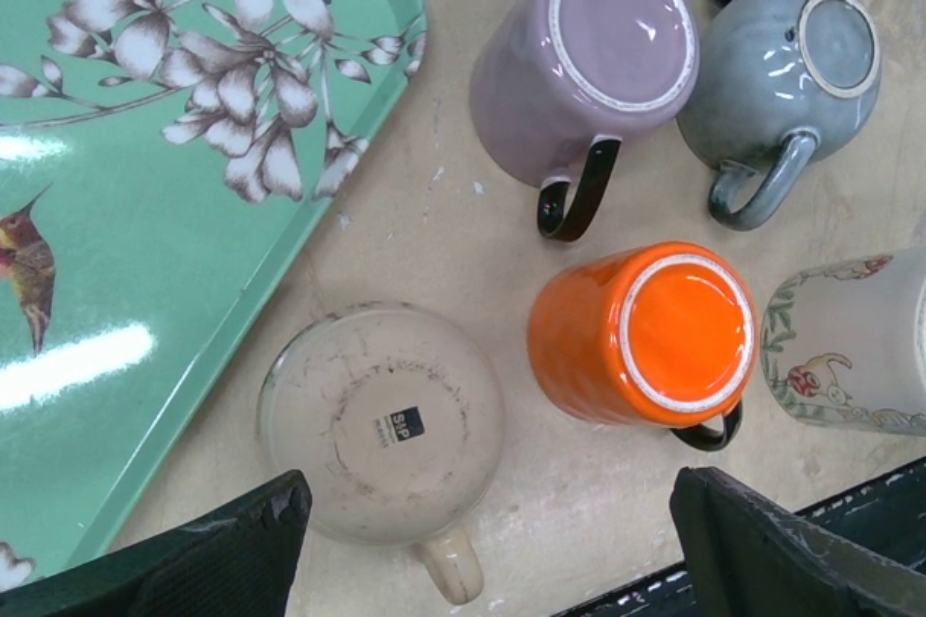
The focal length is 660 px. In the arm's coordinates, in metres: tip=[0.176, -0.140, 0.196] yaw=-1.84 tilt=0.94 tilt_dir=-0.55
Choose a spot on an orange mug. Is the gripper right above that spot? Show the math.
Orange mug: pixel (640, 342)
Going straight down, the gripper lands at: (419, 454)
Error right in the image ≈ 0.095 m
Error up in the image ≈ 0.045 m
Image right, in the arm's axes = (cos(yaw), sin(yaw)) = (cos(-1.84), sin(-1.84)) = (-0.266, -0.964)
Image up, in the arm's axes = (-sin(yaw), cos(yaw)) = (0.964, -0.266)
Move = error right × image right + error up × image up = 0.095 × (-0.266, -0.964) + 0.045 × (0.964, -0.266) = (0.018, -0.104) m
Goal = tip + move = (0.176, -0.140) + (0.018, -0.104) = (0.194, -0.244) m
Length of the move = √(0.018² + (-0.104)²) = 0.106 m
Lined up (within 0.02 m)? 0.106 ≥ 0.02, so no
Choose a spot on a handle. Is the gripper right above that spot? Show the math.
Handle: pixel (742, 220)
Going straight down, the gripper lands at: (419, 454)
Error right in the image ≈ 0.178 m
Error up in the image ≈ 0.118 m
Image right, in the arm's axes = (cos(yaw), sin(yaw)) = (cos(-1.84), sin(-1.84)) = (-0.266, -0.964)
Image up, in the arm's axes = (-sin(yaw), cos(yaw)) = (0.964, -0.266)
Move = error right × image right + error up × image up = 0.178 × (-0.266, -0.964) + 0.118 × (0.964, -0.266) = (0.066, -0.203) m
Goal = tip + move = (0.176, -0.140) + (0.066, -0.203) = (0.242, -0.343) m
Length of the move = √(0.066² + (-0.203)²) = 0.213 m
Lined up (within 0.02 m)? 0.213 ≥ 0.02, so no
